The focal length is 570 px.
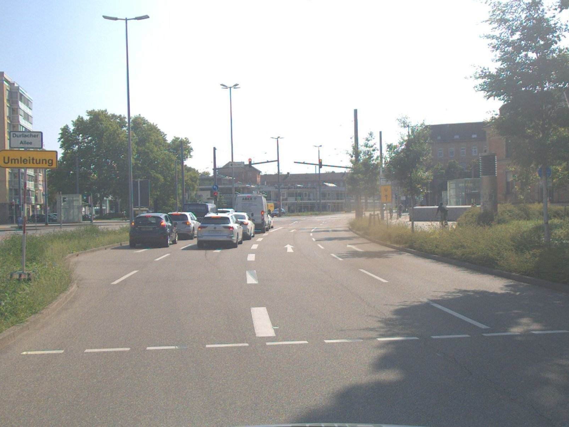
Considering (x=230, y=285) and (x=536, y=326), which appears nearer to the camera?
(x=536, y=326)

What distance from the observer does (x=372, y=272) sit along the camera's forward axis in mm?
14710

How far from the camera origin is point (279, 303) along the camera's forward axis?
31.7ft

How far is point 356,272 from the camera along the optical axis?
14.8 metres

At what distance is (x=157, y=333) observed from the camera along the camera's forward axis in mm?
7386

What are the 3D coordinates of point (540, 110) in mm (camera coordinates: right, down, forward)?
(5742, -2202, 12674)

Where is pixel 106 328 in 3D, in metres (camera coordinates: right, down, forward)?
(-2.34, 1.45, 7.69)

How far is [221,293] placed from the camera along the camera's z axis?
10892 mm

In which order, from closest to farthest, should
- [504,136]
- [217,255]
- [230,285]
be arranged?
[230,285] < [504,136] < [217,255]

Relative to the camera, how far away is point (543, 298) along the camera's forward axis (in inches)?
398

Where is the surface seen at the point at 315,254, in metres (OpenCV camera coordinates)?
(1.12, 1.43, 20.66)

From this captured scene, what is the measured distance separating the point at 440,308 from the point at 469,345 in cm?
266

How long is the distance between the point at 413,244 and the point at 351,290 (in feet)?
39.5

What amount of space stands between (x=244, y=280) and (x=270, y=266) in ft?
11.3

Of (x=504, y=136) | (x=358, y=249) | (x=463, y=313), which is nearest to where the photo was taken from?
(x=463, y=313)

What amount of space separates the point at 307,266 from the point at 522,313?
8.17 m

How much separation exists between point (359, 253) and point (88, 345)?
15.4m

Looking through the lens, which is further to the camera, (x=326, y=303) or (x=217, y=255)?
(x=217, y=255)

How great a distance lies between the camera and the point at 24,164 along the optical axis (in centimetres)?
1132

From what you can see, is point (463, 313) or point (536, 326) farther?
point (463, 313)

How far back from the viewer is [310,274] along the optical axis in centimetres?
1436

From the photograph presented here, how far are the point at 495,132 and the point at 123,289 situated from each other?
30.2 ft

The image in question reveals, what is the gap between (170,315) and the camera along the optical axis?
8.70 meters
